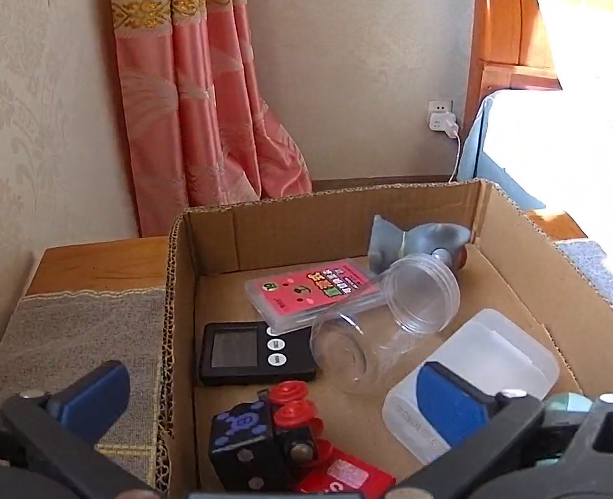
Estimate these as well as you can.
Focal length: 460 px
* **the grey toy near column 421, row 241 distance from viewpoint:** 31.3 centimeters
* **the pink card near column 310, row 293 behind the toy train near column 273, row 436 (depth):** 12.2 centimeters
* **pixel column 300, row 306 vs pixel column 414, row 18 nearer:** pixel column 300, row 306
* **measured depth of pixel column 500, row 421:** 8.3 centimeters
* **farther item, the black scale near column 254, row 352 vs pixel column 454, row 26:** pixel column 454, row 26
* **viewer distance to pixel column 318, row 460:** 19.8 centimeters
